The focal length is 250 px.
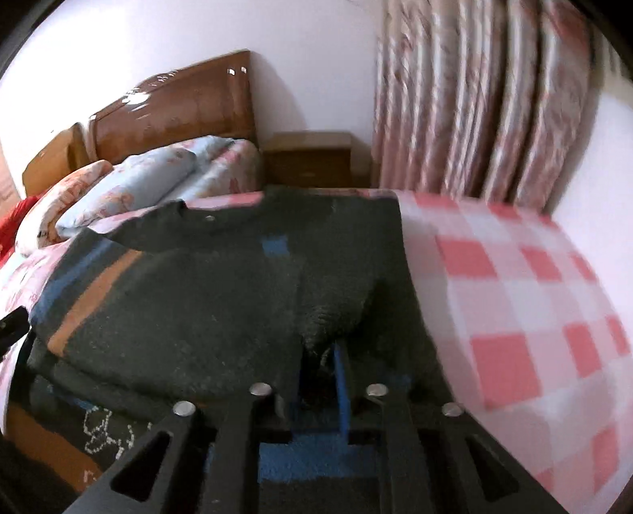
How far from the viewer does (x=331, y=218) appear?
0.707 ft

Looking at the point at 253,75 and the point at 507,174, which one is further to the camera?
the point at 253,75

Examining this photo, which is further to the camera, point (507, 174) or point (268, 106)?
point (268, 106)

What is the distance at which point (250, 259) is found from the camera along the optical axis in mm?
177

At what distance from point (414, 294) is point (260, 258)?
109 mm

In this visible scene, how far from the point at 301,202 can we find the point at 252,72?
150.7 centimetres

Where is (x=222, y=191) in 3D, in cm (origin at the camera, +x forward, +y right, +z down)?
(97.0, -39.5, -27.9)

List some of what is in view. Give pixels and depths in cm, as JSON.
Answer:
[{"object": "bed cover", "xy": [520, 298], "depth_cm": 16.4}, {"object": "sweater", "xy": [198, 286], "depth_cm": 15.6}]

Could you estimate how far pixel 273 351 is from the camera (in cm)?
11.6

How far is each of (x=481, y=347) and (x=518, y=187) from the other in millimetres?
292

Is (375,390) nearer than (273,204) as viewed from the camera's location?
Yes

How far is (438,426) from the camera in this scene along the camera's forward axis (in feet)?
0.18

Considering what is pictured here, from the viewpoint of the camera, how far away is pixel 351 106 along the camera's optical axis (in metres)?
1.32

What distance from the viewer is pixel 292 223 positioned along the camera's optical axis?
223 mm

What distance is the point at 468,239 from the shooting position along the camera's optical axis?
22.5 centimetres

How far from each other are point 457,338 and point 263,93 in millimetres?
1649

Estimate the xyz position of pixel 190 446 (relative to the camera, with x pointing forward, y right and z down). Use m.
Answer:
(0.048, -0.036, 0.053)

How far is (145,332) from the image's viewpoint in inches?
4.95
